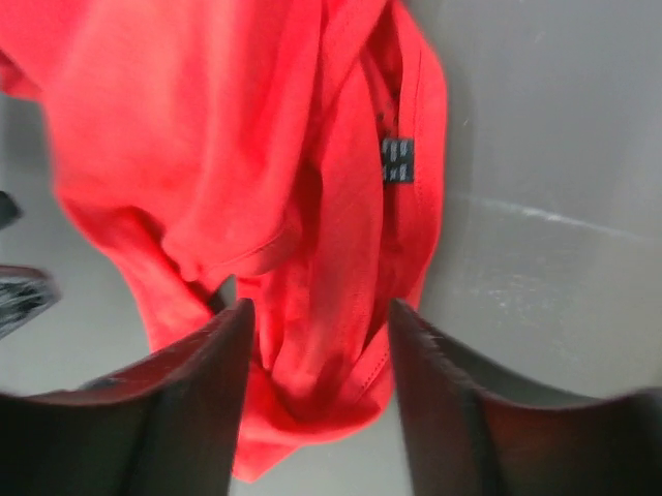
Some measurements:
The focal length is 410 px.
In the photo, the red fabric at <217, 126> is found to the left of the gripper.
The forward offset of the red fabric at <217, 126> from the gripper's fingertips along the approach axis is 2.1 centimeters.
